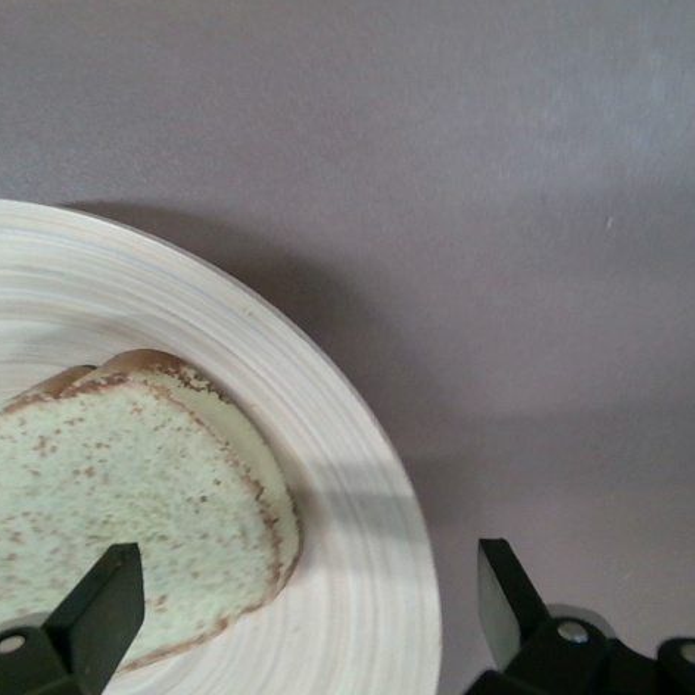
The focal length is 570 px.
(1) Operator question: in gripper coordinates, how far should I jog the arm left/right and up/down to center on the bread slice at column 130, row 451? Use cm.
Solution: 6.0 left; 2.2 up
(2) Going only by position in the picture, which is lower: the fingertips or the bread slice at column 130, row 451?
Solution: the fingertips
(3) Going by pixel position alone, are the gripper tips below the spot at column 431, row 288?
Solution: yes
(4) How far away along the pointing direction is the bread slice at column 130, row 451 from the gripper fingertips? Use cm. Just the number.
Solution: 2.4
